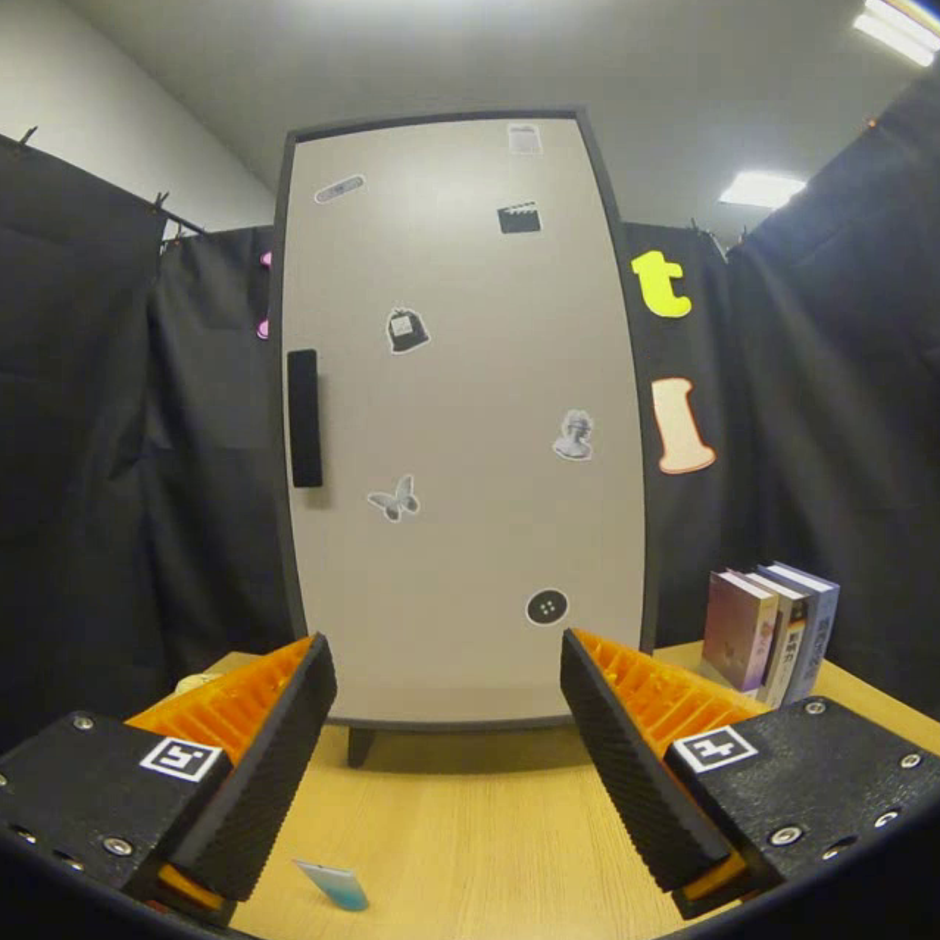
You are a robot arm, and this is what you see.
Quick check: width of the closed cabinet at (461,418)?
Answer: 34.6 centimetres
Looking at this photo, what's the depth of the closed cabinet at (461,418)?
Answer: 45.3 centimetres
